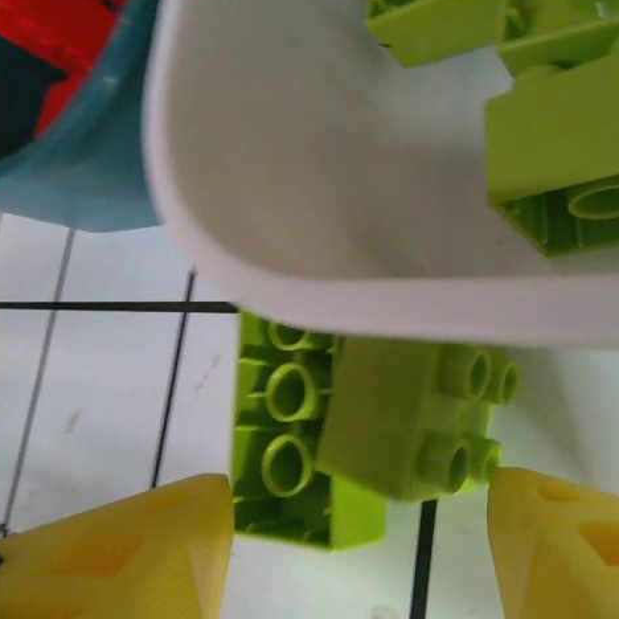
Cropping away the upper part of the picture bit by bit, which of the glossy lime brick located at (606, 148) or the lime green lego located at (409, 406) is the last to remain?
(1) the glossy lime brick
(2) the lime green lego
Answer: (2) the lime green lego
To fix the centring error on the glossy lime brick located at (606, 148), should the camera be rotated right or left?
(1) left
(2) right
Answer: (2) right
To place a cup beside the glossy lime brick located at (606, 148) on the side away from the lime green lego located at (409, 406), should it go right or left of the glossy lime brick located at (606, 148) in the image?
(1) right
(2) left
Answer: (1) right
